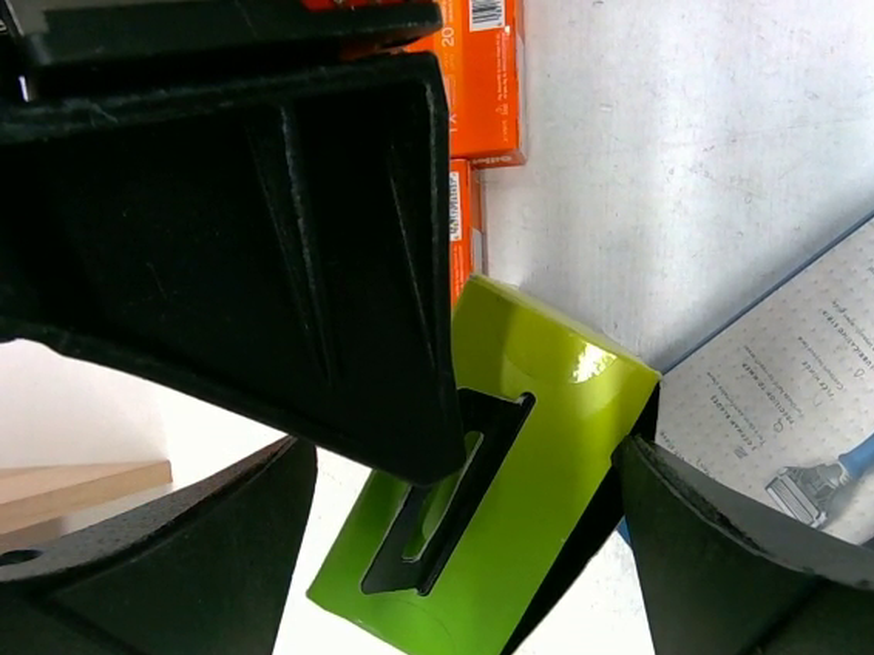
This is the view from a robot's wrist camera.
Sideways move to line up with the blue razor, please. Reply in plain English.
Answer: About 14.4 cm to the right, I think.
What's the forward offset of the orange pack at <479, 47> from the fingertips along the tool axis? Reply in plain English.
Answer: Close to 23.9 cm.
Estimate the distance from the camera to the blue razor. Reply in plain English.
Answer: That's 26.7 cm.
